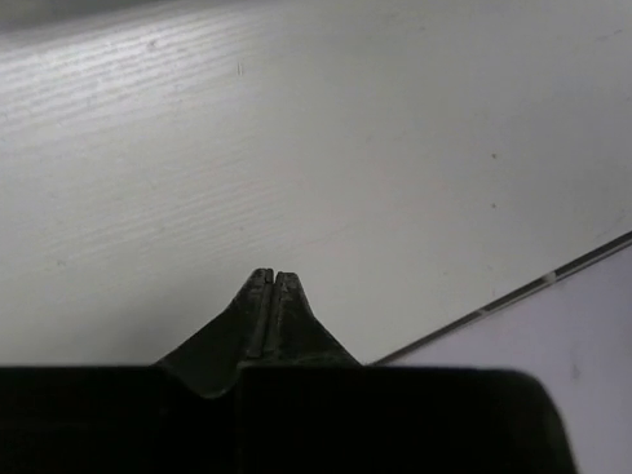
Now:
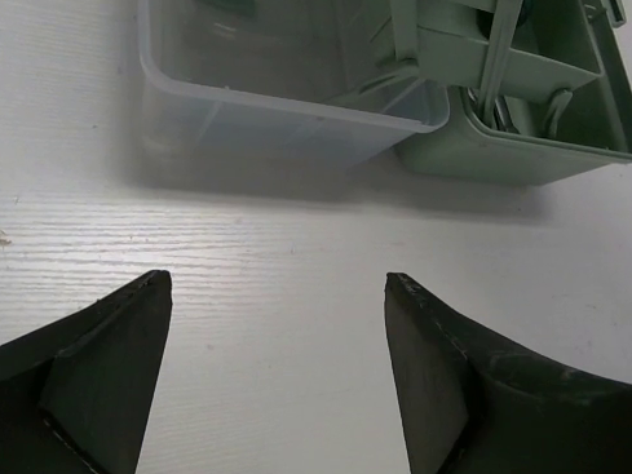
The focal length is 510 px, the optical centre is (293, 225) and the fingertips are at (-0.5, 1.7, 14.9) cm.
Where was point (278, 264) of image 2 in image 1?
[223, 93]
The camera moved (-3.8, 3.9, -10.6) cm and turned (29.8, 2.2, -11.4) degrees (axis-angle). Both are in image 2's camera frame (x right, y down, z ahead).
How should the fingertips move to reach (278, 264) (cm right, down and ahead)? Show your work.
Same point in image 1: (223, 93)
Lens distortion: small
Corrected for the turn = (223, 93) rotated by (-29.8, -2.2, 11.4) degrees = (204, 349)
Parallax in y = 349 - 264 = 85 px
Pixels from centre = 349 - 225 = 124 px
Depth = (focal length * move down - pixels from centre * move ahead) / parallax = (510 * 3.9 - 124 * (-10.6)) / 85 = (1989 - (-1314.4)) / 85 = 3303.4 / 85 = 38.9 cm
Right of the camera = (x - centre x) * depth / focal length = (278 - 293) * 38.9 / 510 = -1.1 cm
Down from the camera = (y - centre y) * depth / focal length = (264 - 225) * 38.9 / 510 = 3.0 cm
From the fingertips = (right, down, depth) - fingertips = (-1.1, 3.0, 38.9) - (-0.5, 1.7, 14.9) = (-0.6, 1.3, 24.0) cm
If I closed now, would that point be between the fingertips? no
